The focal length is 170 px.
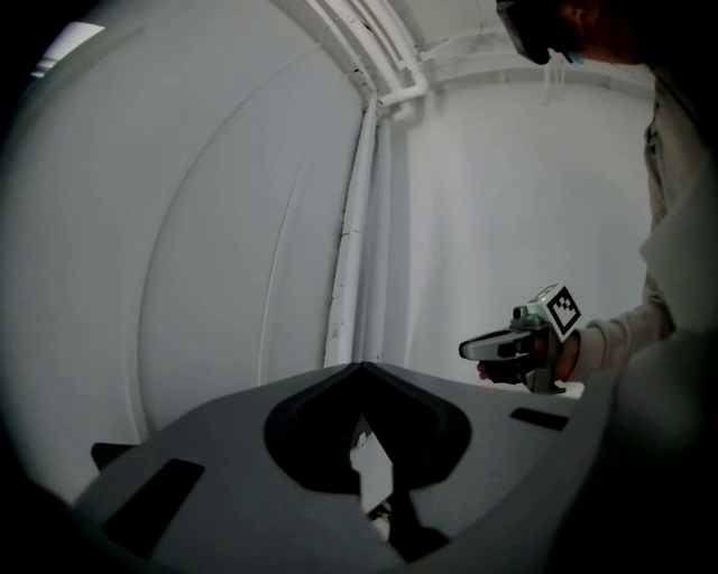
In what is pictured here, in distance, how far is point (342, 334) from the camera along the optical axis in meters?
0.54

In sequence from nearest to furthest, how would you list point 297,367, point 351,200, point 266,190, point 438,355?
point 266,190 → point 297,367 → point 351,200 → point 438,355

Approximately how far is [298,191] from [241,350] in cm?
49.2

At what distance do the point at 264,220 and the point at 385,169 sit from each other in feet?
2.88

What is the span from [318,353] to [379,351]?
27.4cm

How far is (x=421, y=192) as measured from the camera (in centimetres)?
105.0

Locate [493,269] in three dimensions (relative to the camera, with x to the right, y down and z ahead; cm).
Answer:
(70.9, -8.7, 76.5)

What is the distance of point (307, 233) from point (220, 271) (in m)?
0.29

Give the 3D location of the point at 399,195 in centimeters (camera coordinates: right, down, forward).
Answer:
(28.8, -65.4, 112.0)

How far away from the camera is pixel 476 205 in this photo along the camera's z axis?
0.86m

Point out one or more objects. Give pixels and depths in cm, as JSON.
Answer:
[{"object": "wall", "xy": [224, 224], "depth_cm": 31.5}]

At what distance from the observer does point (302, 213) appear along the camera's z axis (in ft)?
1.65

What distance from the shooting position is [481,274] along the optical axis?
791 mm

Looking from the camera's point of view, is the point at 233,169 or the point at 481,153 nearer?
the point at 233,169

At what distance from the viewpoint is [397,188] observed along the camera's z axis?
1140mm

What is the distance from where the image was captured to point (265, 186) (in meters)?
0.39

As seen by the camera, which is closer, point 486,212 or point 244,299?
point 244,299

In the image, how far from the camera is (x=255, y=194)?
0.37 m
